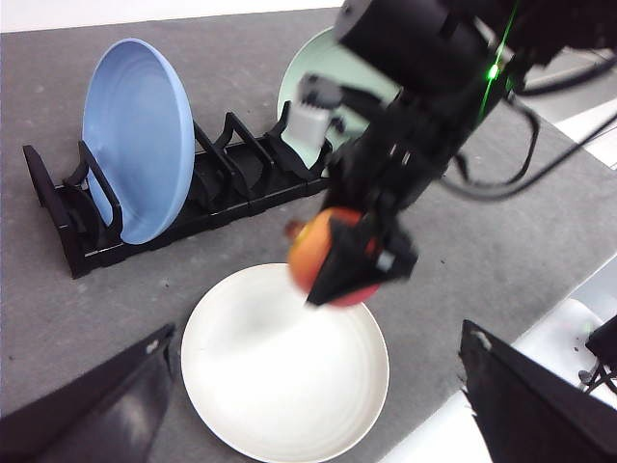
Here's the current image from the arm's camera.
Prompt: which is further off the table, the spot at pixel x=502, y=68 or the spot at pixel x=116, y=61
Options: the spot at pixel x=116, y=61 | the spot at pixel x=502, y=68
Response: the spot at pixel x=502, y=68

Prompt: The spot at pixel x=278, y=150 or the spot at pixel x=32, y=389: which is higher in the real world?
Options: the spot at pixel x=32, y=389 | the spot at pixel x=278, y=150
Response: the spot at pixel x=278, y=150

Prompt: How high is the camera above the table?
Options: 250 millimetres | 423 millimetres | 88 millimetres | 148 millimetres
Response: 423 millimetres

